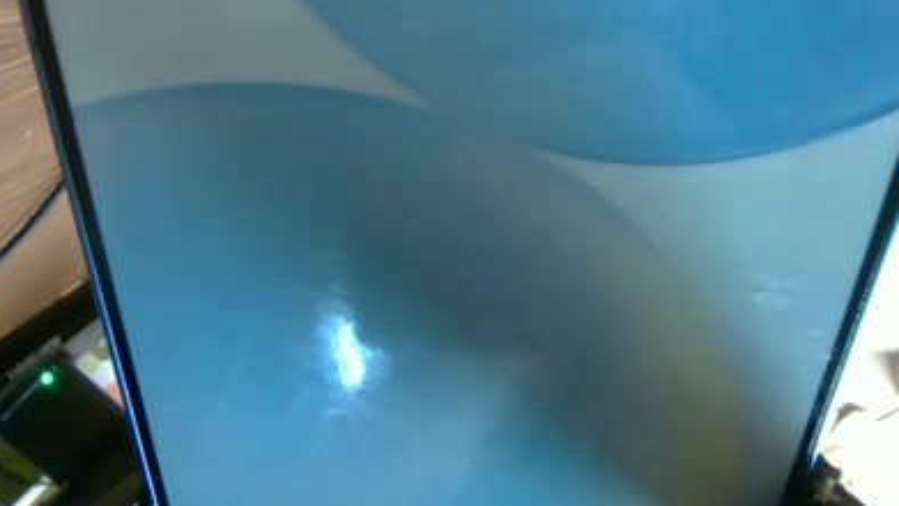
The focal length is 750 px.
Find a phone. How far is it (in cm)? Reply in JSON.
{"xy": [493, 118], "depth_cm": 6.7}
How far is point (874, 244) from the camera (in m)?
0.070
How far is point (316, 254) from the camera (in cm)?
7.4
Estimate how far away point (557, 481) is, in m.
0.086
